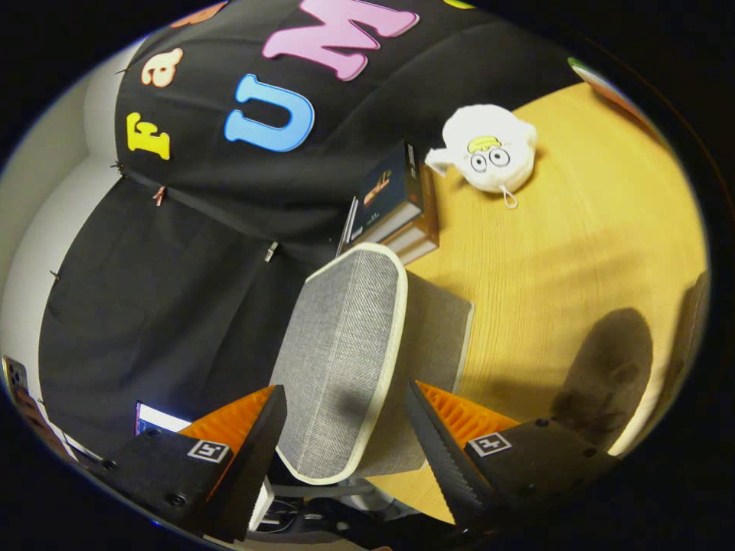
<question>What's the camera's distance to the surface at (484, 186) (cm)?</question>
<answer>32.7 cm</answer>
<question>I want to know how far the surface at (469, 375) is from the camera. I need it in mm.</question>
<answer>266 mm</answer>
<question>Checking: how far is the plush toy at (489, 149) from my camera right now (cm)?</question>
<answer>28.1 cm</answer>
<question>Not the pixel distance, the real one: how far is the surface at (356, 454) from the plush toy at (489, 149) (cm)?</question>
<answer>43.1 cm</answer>
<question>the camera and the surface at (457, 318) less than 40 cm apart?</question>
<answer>yes</answer>
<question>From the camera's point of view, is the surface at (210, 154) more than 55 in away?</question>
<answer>no</answer>
